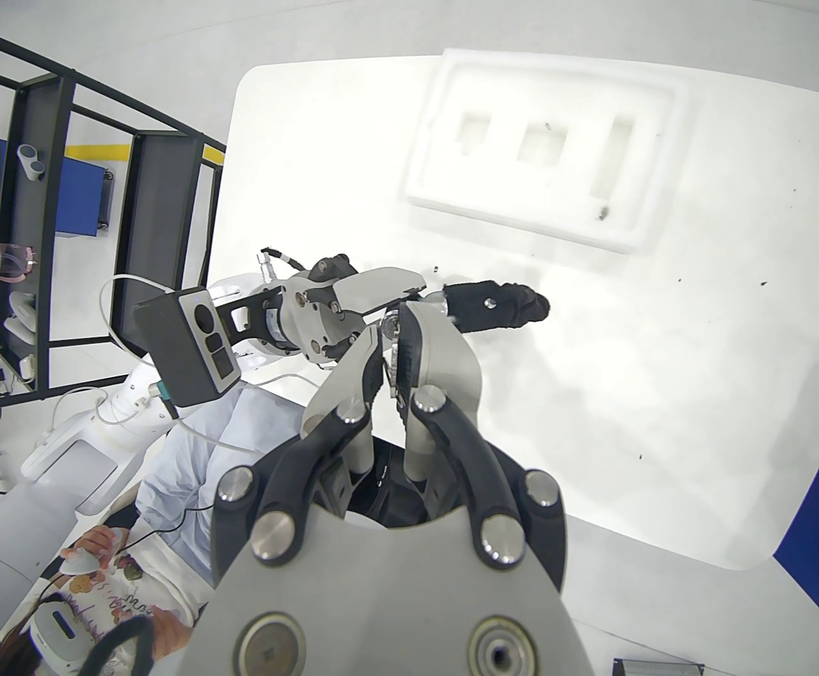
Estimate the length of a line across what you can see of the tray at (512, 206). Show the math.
Physical size ≈ 32.0 cm
Opposite edges: (423, 108), (672, 166)
Apparent size = √((672 - 423)² + (166 - 108)²) = 256 px
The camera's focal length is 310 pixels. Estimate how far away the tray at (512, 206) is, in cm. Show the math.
Distance = focal length × physical size / apparent size = 310 × 32.0 / 256 = 38.8 cm
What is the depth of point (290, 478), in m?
0.067
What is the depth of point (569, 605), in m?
0.971
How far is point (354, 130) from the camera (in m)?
0.497
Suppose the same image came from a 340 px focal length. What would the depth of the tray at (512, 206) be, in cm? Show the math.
Distance = focal length × physical size / apparent size = 340 × 32.0 / 256 = 42.5 cm
